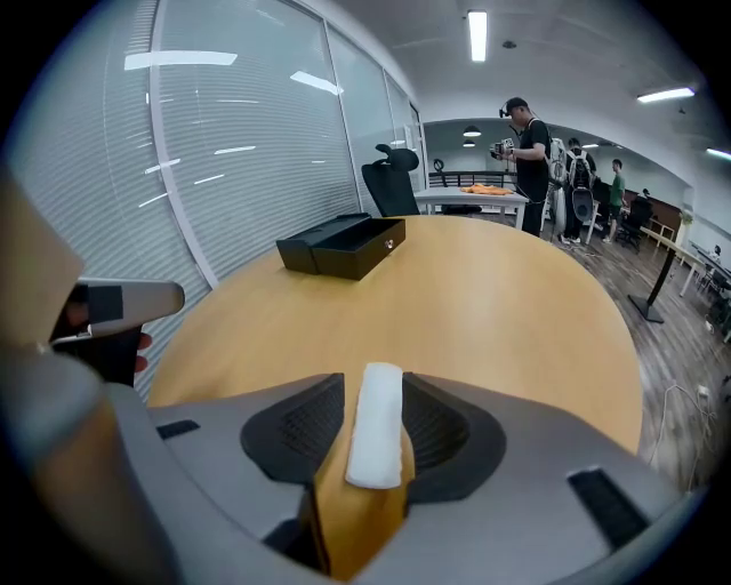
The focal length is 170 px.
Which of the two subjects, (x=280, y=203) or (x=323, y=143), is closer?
(x=280, y=203)

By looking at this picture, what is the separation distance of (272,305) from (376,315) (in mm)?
200

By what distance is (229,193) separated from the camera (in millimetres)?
476

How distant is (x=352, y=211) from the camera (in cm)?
115.3

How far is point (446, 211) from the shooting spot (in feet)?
7.45

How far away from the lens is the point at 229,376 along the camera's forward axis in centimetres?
17.1

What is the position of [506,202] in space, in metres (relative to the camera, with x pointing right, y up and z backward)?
(1.007, 0.640, -0.983)

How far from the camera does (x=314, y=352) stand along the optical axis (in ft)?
0.63

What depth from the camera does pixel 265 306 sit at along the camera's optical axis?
29.6cm

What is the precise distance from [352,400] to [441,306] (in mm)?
157

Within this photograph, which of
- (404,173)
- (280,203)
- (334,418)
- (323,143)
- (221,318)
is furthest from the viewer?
(404,173)

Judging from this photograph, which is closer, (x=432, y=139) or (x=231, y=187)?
(x=231, y=187)

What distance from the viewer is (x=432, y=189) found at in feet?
5.86

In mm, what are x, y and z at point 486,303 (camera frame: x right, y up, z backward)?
(157, -18, -205)

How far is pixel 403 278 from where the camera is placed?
0.964 feet

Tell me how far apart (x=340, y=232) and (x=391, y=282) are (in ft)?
0.63

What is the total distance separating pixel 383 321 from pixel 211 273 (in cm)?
61.9

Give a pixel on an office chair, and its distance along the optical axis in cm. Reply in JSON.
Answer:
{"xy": [395, 184], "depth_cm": 90.6}
